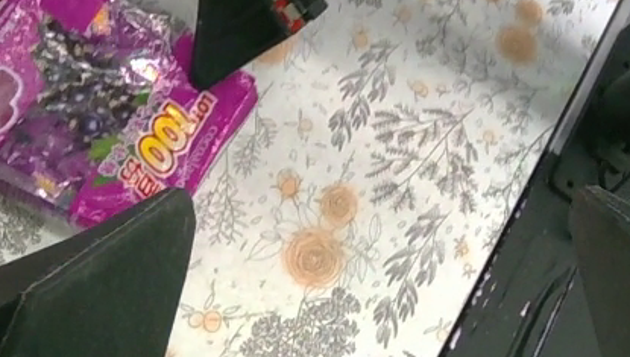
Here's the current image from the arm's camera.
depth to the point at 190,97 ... 0.42 meters
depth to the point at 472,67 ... 0.53 meters
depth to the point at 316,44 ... 0.51 meters
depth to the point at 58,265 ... 0.10 meters
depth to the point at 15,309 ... 0.09 meters
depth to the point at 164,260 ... 0.14 meters
